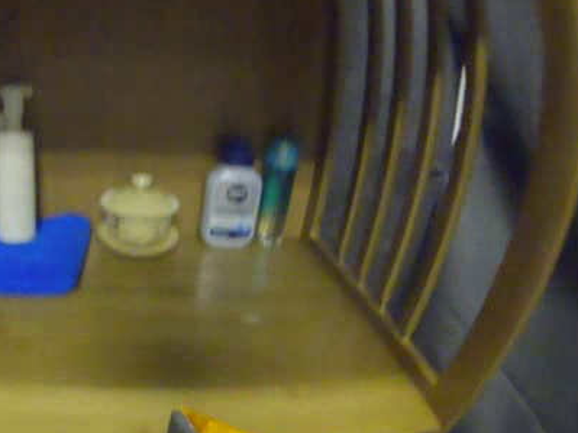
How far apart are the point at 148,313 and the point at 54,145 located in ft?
0.80

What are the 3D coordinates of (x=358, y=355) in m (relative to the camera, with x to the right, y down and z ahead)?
(0.069, 0.129, 0.386)

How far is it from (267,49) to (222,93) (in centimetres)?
8.0

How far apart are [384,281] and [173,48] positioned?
0.34 meters

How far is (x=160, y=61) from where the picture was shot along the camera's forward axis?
466mm

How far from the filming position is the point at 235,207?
527 mm

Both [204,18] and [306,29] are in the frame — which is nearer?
[204,18]

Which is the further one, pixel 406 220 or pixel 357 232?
pixel 357 232

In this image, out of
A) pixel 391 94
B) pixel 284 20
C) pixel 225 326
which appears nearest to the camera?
pixel 225 326

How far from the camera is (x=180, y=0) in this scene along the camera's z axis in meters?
0.45

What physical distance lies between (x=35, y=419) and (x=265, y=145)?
16.36 inches

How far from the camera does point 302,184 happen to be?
58.9 centimetres

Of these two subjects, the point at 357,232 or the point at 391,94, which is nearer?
the point at 391,94

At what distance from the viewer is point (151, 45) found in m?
0.46

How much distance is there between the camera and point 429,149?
385 millimetres

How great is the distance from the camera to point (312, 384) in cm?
33.8

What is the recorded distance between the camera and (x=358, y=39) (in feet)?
1.59

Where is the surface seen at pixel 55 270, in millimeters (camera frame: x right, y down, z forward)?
(-211, 57, 385)

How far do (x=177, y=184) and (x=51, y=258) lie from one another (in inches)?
7.21

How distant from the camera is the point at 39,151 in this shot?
45.5cm

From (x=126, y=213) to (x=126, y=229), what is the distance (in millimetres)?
22

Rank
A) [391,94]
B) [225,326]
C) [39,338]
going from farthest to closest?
[391,94] > [225,326] > [39,338]

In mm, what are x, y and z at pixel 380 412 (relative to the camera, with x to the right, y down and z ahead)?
(85, 158, 321)
